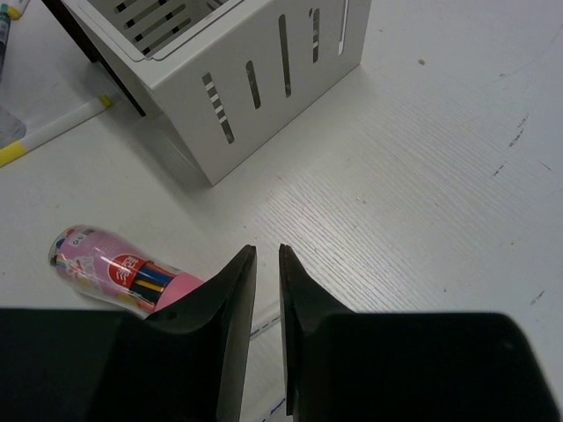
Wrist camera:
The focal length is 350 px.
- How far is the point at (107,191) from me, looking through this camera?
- approximately 31 cm
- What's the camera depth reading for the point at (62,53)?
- approximately 38 cm
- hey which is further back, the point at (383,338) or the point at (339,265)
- the point at (339,265)
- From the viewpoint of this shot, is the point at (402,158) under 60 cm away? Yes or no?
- yes
